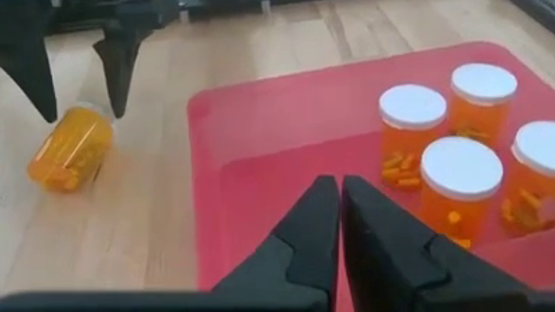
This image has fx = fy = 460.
How much extra distance from the camera does the red-pink tray at [271, 140] have compared with the spot at pixel [445, 220]? In meters, please. A rough figure will do. Answer in a sentence.
The red-pink tray at [271, 140] sits deeper in the scene than the spot at pixel [445, 220], by 0.10 metres.
How much extra distance from the camera does the spot at pixel [34, 260] have compared with the spot at pixel [245, 267]? In meters, please. A rough figure will do. Answer in a sentence.
The spot at pixel [34, 260] sits deeper in the scene than the spot at pixel [245, 267], by 0.26 metres.
How much extra distance from the camera does the spot at pixel [91, 127] have compared with the spot at pixel [85, 232]? In meters, please. A rough figure will do. Answer in a sentence.
The spot at pixel [91, 127] sits deeper in the scene than the spot at pixel [85, 232], by 0.05 metres.
distance from camera to the spot at pixel [147, 2]? In meters, please. A rough figure will do. Answer in a sentence.
The estimated depth of the spot at pixel [147, 2] from the camera is 0.34 metres.
